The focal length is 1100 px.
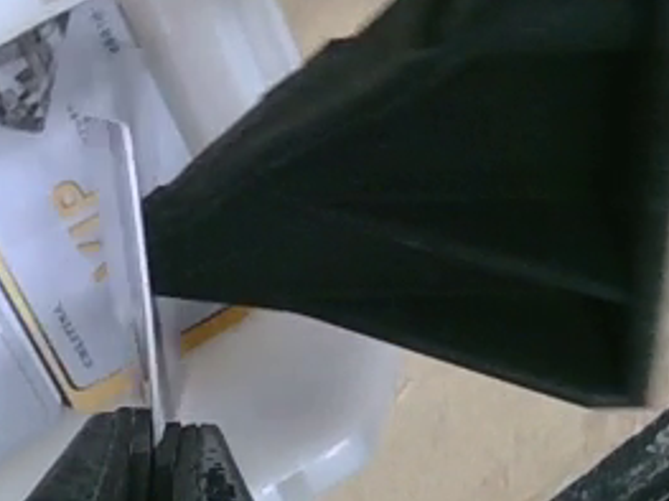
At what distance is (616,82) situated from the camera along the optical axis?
0.420ft

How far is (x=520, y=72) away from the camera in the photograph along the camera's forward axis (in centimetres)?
12.9

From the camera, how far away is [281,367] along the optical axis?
0.27m

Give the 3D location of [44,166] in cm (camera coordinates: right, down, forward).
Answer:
(-7.2, -2.1, 26.6)

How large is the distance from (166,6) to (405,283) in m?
0.13

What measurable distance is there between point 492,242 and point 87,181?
5.93 inches

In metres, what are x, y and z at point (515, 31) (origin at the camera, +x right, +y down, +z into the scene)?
(0.018, -0.022, 0.113)

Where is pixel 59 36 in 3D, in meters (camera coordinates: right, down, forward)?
(-0.068, -0.052, 0.262)

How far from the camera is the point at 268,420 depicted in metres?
0.25

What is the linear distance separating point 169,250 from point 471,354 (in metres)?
0.05

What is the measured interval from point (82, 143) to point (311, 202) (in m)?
0.13

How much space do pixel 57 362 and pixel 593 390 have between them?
16.4 centimetres

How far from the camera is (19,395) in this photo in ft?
0.90

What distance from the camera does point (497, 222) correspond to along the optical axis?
0.14m

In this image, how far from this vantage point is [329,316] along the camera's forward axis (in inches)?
6.46

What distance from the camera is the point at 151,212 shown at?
16.2cm

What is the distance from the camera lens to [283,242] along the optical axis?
0.16m
